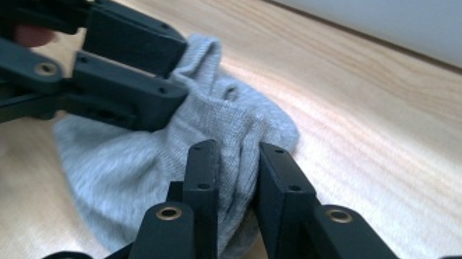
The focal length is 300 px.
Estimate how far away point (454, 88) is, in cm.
12.9
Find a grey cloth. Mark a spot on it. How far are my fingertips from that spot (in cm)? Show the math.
Where the fingertips would meet: pixel (234, 174), depth ≈ 11.2 cm
Grey cloth: pixel (123, 163), depth ≈ 10.1 cm
Forward = object depth − fingertip depth = 10.1 − 11.2 = -1.1 cm
Right of the fingertips ≈ -3.8 cm
Down from the fingertips ≈ -0.4 cm
Total distance = √(forward² + right² + down²) = √((-1.1)² + (-3.8)² + (-0.4)²) = 4.0 cm
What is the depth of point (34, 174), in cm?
13.6
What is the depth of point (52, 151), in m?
0.140
